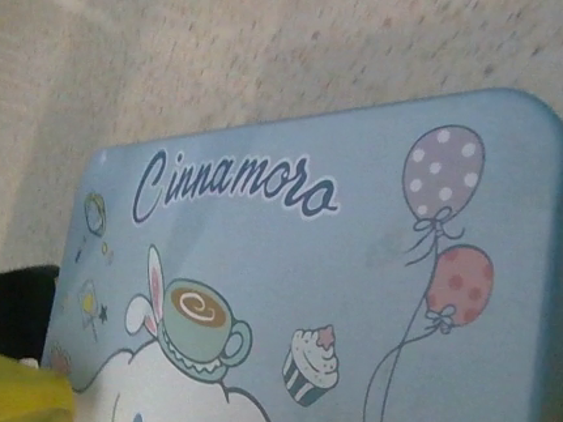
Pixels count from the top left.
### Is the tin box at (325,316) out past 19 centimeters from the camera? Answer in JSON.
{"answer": false}

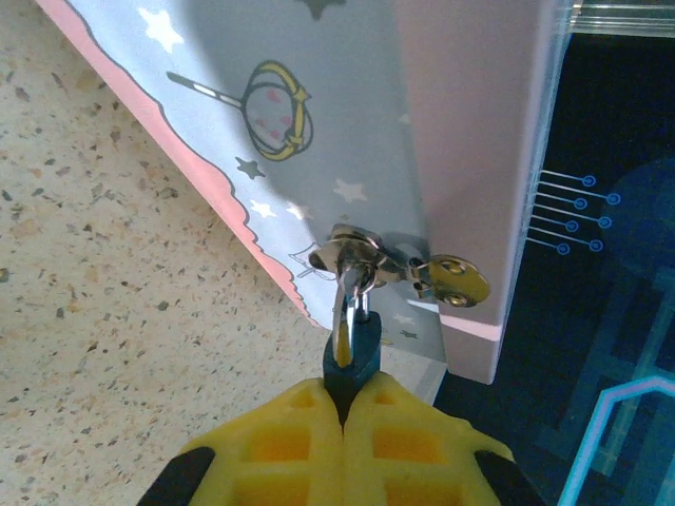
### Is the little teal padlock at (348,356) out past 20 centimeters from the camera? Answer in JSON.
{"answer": false}

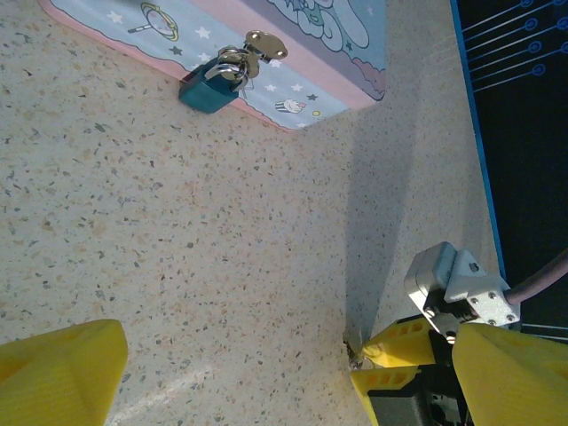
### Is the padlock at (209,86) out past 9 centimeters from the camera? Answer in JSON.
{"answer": true}

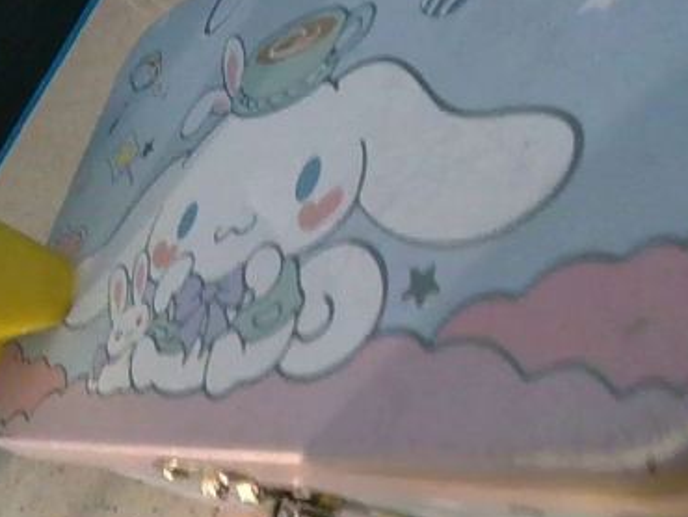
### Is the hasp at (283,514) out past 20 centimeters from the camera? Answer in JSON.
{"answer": false}

